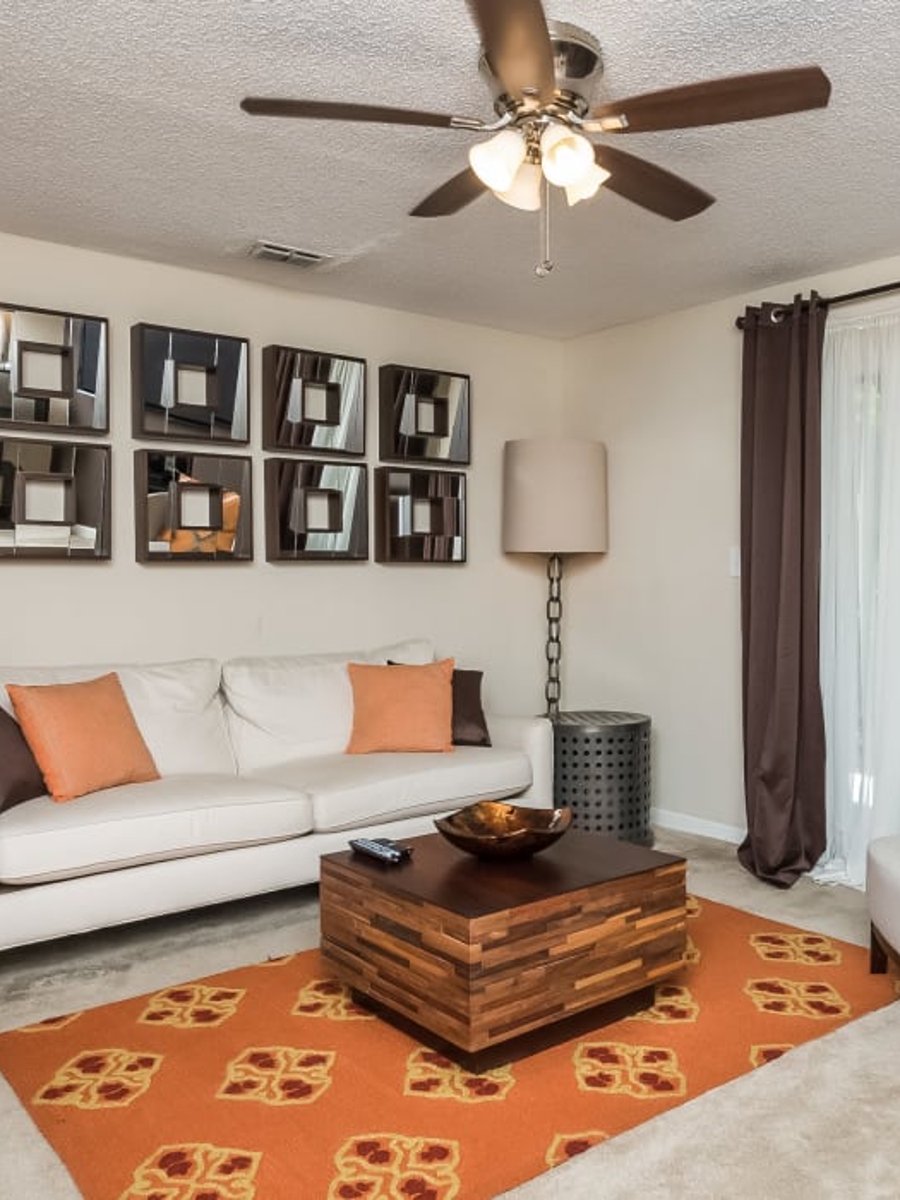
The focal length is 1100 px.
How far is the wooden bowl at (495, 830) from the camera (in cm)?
287.2
